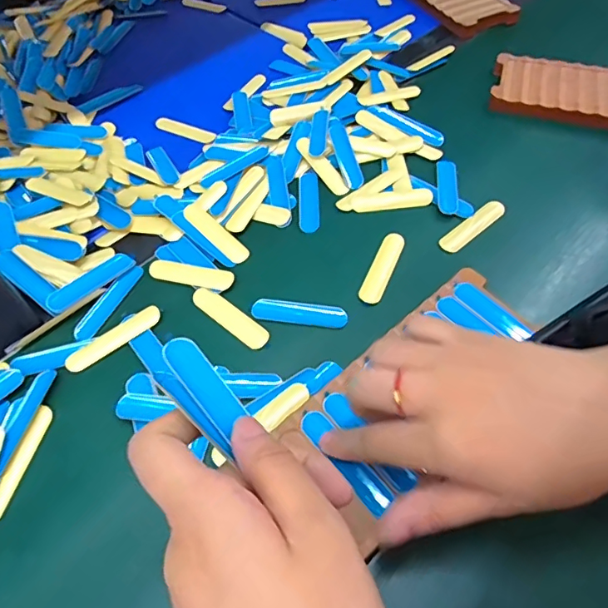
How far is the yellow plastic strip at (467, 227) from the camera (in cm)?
36.9
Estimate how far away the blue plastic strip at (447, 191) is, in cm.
39.0
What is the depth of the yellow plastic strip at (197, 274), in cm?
34.9
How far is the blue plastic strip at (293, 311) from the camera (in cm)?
32.7
